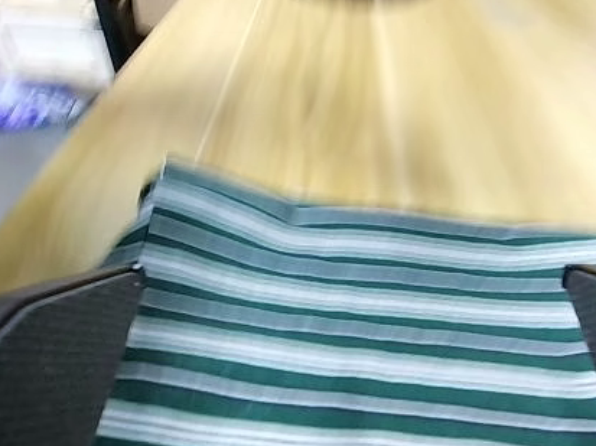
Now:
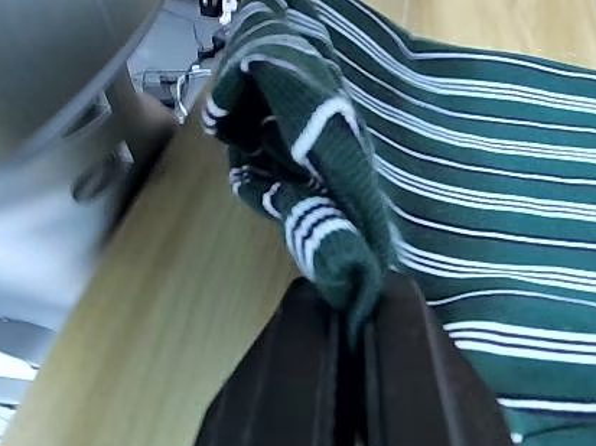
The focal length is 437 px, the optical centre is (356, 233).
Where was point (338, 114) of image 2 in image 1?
moved
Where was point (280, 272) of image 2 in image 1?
out of view
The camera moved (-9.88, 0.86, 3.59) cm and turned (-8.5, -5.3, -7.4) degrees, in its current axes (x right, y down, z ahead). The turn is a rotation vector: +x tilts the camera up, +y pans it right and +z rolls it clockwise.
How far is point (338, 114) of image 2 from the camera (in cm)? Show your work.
Match in image 1: it moved, so can't triangulate
Depth ≈ 7.8 cm
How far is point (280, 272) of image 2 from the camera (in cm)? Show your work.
Match in image 1: out of view, so can't triangulate
Depth ≈ 15.7 cm
